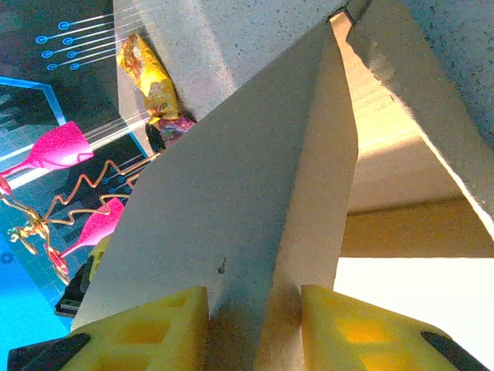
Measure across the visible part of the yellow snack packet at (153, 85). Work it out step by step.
Actual size ≈ 14.6 cm
Opposite edges: (125, 41), (174, 118)
Size in the image = √((174 - 125)² + (118 - 41)²) = 91 px
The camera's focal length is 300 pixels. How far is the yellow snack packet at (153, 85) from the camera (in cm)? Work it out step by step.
Depth = focal length × actual size / size in the image = 300 × 14.6 / 91 = 48.1 cm
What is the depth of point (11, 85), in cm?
53.9
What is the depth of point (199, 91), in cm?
43.6
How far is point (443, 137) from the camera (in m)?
0.144
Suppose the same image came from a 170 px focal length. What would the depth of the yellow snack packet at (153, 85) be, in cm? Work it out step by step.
Depth = focal length × actual size / size in the image = 170 × 14.6 / 91 = 27.3 cm
